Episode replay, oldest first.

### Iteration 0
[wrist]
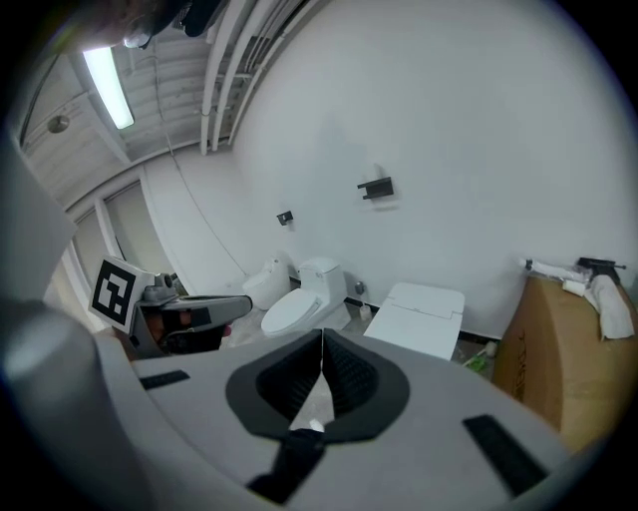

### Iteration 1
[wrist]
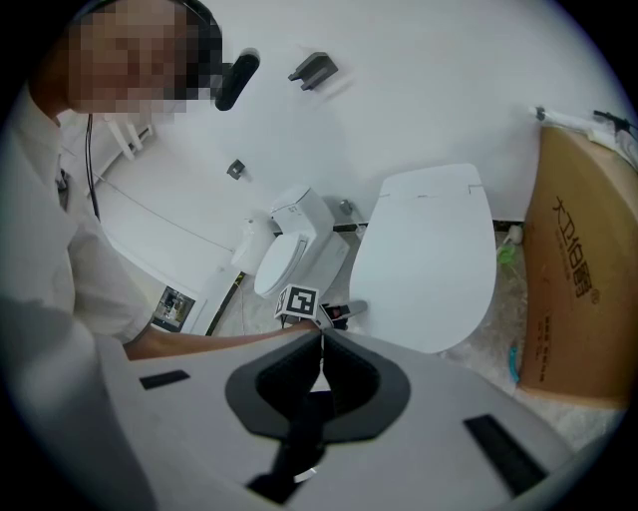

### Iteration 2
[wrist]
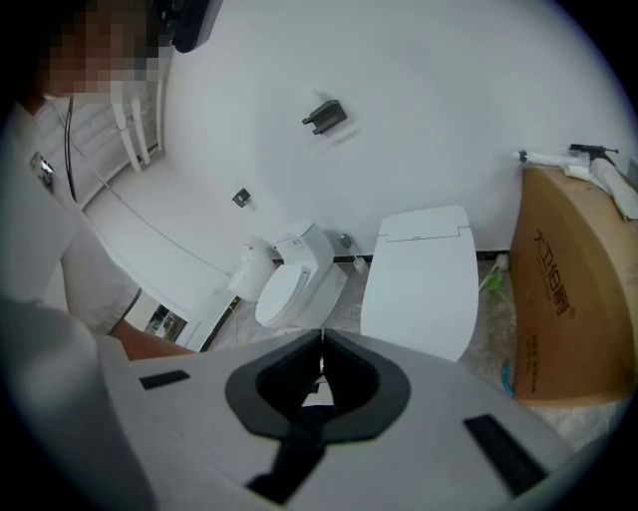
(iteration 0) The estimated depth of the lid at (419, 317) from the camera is 0.61 m.
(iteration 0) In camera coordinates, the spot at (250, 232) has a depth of 2.43 m.
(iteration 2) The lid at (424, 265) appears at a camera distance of 0.48 m.
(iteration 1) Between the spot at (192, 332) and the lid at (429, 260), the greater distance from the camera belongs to the spot at (192, 332).
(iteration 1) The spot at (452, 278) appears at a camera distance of 0.30 m.
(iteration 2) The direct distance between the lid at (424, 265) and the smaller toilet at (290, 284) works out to 0.74 m.
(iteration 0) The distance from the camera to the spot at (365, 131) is 0.68 m.
